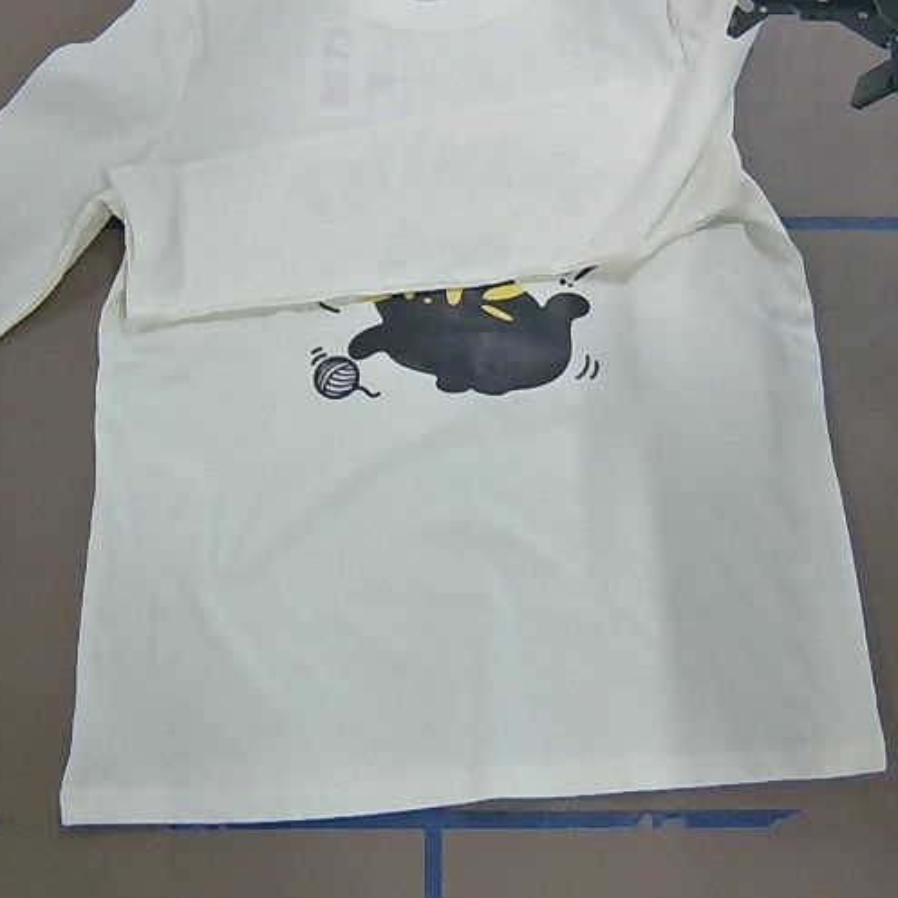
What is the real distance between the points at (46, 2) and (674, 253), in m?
0.51
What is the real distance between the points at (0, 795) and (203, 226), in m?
0.39
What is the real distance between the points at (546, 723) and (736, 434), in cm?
22.7
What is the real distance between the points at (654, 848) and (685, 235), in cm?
40.8
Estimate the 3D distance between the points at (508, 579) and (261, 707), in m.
0.17
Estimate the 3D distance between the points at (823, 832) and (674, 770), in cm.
9.5
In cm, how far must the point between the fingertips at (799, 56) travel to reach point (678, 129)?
14.6
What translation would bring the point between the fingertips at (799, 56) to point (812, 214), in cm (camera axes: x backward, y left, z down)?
-13.7, -4.5, 7.8
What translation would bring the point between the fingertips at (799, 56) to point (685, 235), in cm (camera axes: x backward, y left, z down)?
-12.9, 4.7, 9.4
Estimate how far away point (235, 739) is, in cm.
77.0
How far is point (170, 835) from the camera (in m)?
0.76
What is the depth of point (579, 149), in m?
0.92
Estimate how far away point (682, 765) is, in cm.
76.8
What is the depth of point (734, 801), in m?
0.76
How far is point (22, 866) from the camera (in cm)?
74.3
